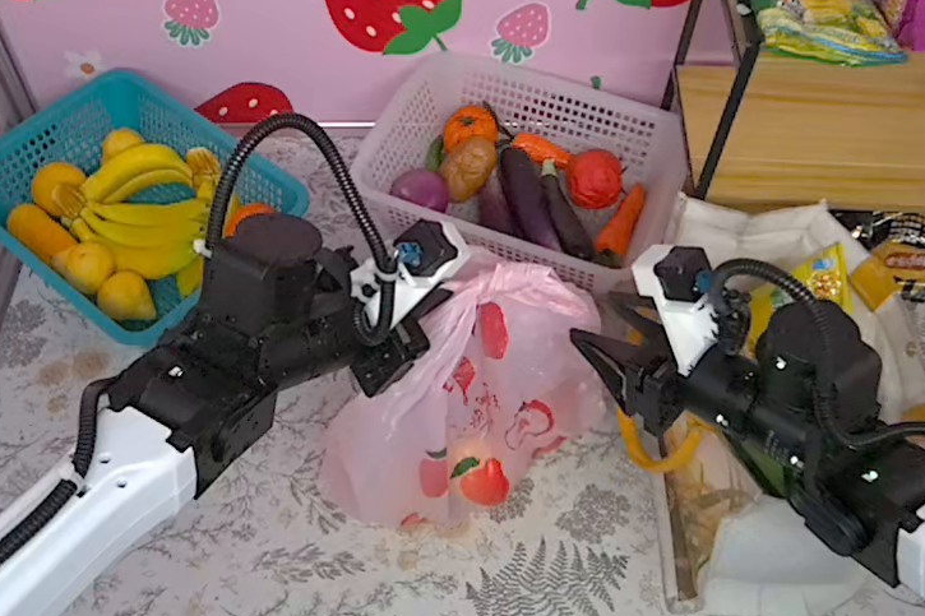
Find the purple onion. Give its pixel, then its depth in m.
(425, 186), 1.116 m
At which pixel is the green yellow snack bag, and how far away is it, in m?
(815, 8), 0.802 m
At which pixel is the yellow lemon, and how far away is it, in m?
(120, 293), 1.031 m
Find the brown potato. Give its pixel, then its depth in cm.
(468, 163), 111.5 cm
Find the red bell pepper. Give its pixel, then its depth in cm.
(596, 177), 109.2 cm
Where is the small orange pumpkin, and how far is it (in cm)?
(468, 121), 117.7 cm
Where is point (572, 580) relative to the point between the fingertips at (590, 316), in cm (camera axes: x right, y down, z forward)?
0.0, 25.7, 9.7
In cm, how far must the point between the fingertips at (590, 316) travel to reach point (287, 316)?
28.3
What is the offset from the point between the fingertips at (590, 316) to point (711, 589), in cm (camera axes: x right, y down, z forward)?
11.9, 25.1, 6.0
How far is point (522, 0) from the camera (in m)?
1.141
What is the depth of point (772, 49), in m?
0.783
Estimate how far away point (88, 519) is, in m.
0.489
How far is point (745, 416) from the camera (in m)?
0.674
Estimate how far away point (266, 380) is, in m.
0.596
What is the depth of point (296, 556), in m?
0.886
